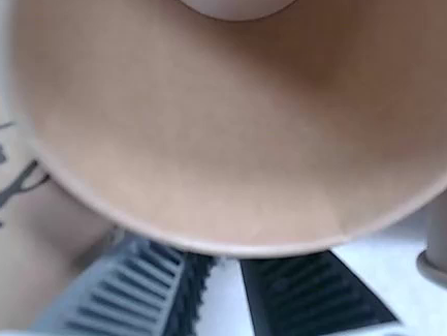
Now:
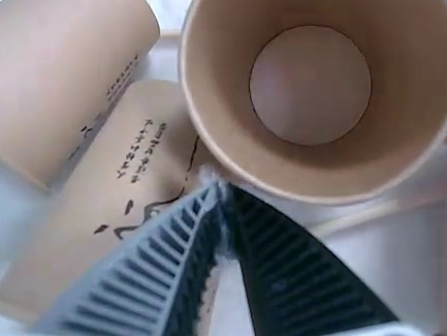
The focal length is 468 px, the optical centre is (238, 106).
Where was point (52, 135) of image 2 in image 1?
out of view
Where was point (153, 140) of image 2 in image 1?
out of view
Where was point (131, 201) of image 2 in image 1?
out of view
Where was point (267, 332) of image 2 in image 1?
on the gripper
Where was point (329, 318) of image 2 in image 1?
on the gripper
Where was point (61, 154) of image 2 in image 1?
out of view
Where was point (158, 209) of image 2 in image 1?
out of view
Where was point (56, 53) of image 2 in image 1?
out of view
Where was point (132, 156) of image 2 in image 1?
out of view
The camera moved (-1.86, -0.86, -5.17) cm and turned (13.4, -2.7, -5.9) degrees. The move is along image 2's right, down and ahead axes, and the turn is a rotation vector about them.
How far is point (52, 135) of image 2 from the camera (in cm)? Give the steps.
Match in image 1: out of view, so can't triangulate
Depth by eye ≈ 16.5 cm
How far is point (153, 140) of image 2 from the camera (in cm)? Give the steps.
Match in image 1: out of view, so can't triangulate
Depth by eye ≈ 14.5 cm
